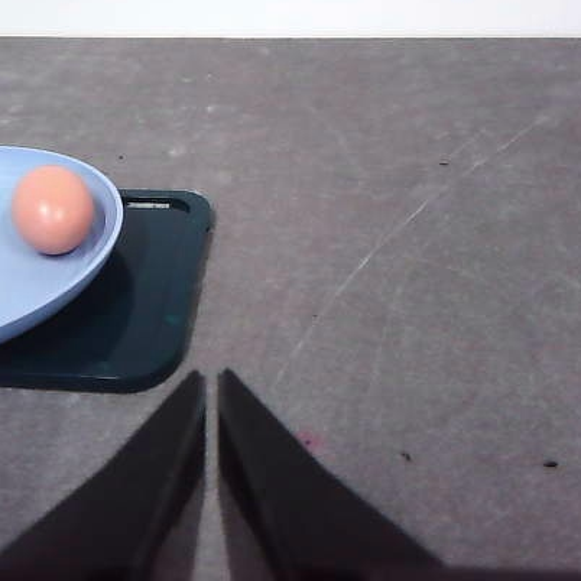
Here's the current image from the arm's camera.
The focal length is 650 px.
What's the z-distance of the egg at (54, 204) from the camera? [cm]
Roughly 33.8 centimeters.
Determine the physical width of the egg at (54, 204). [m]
I'd put it at 0.042 meters.
